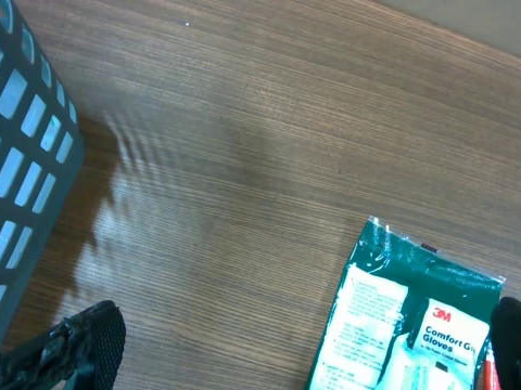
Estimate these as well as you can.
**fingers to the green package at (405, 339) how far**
21.8cm

